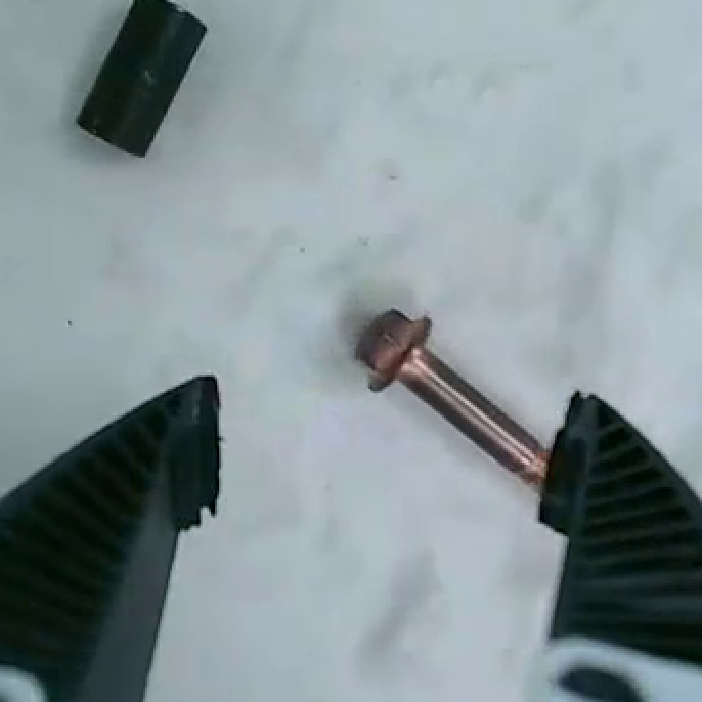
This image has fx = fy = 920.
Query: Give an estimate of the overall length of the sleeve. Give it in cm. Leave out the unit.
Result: 3.6
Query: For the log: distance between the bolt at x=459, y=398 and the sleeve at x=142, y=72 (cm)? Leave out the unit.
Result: 11.0
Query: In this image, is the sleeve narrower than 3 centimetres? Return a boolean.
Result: true
